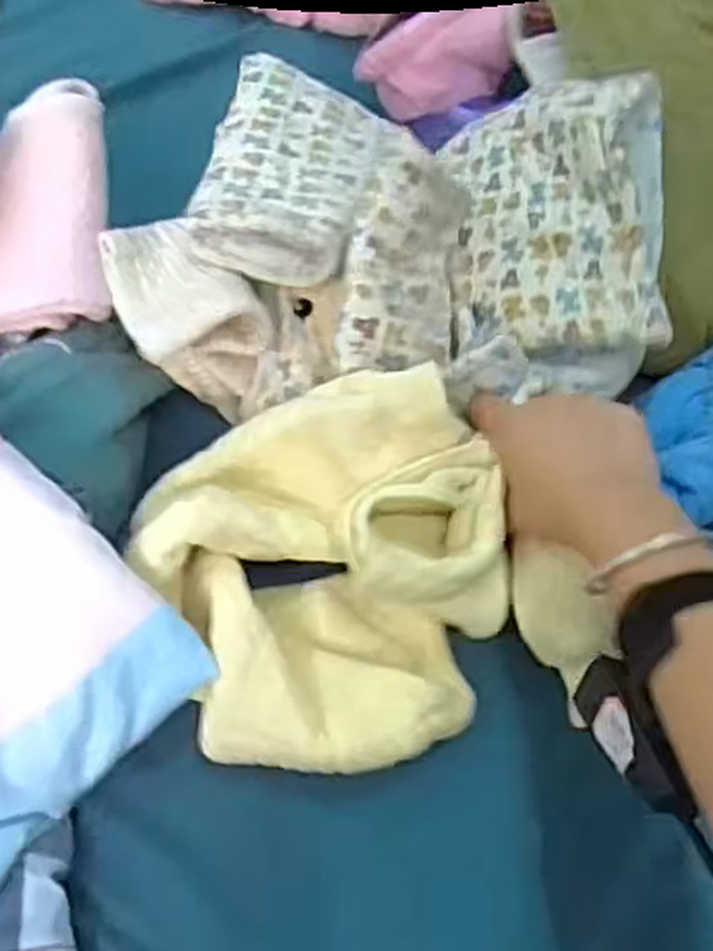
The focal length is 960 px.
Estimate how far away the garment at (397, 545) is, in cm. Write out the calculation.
Edge pixels: (198, 725), (587, 572)
Real size ≈ 21.9 cm
Size in pixels = √((587 − 198)² + (725 − 572)²) = 418 px
Distance = focal length × real size / size in pixels = 960 × 21.9 / 418 = 50.3 cm
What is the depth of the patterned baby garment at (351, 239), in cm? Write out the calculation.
Edge pixels: (101, 246), (661, 220)
Real size ≈ 34.6 cm
Size in pixels = √((661 − 101)² + (246 − 220)²) = 561 px
Distance = focal length × real size / size in pixels = 960 × 34.6 / 561 = 59.2 cm
